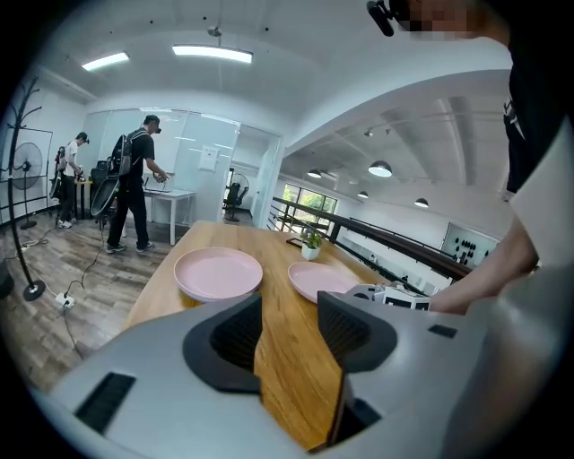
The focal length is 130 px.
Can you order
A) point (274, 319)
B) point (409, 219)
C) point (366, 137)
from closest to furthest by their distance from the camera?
point (274, 319) → point (366, 137) → point (409, 219)

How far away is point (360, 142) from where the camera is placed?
3.212m

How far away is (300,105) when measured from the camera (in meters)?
2.432

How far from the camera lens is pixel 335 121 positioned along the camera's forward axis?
135.2 cm

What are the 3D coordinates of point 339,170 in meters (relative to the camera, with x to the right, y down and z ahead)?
(2.146, -2.395, 5.097)

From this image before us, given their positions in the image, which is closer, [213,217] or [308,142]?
[308,142]

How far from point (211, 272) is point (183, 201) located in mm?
2694

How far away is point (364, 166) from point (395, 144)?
6.336 feet

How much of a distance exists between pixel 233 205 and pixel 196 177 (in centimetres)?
224.2

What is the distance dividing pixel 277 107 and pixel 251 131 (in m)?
0.773

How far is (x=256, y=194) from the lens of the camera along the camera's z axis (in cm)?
370.5

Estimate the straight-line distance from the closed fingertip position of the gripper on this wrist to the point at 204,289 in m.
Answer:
0.306

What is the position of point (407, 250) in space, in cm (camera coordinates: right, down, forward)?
(69.0, 12.3, 62.0)

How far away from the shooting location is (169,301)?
229 mm

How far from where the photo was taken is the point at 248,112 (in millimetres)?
2169

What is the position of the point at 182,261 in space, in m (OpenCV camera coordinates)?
(-0.303, 0.094, 0.331)

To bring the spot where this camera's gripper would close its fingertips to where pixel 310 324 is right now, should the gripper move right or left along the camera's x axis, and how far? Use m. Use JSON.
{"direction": "right", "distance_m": 0.050}

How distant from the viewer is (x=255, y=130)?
2482 mm

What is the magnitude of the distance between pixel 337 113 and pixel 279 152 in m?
1.602

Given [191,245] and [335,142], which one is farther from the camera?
[335,142]

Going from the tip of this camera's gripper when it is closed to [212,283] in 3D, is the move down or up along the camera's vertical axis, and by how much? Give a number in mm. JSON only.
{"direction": "down", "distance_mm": 96}

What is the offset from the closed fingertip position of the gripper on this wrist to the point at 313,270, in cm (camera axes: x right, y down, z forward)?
(9.6, 11.0, 40.7)

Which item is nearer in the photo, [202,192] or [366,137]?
[202,192]

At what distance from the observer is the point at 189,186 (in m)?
2.222

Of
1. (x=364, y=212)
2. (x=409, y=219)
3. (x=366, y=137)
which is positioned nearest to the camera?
(x=366, y=137)

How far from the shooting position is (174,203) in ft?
4.934

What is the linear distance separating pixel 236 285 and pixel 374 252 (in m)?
6.486
